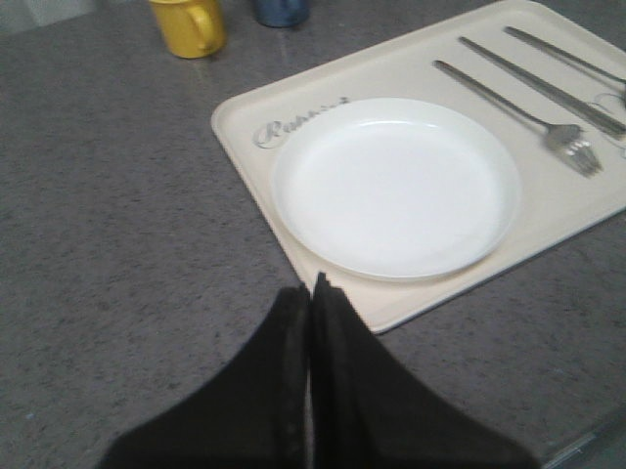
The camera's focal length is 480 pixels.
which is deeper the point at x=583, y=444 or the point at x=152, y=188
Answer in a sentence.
The point at x=152, y=188 is the farther one.
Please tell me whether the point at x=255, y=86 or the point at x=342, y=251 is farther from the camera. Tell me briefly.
Probably the point at x=255, y=86.
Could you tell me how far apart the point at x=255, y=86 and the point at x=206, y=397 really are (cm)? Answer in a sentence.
I'd say 45 cm.
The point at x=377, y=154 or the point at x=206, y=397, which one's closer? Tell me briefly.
The point at x=206, y=397, it seems.
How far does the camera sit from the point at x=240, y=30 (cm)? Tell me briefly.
About 56 cm from the camera.
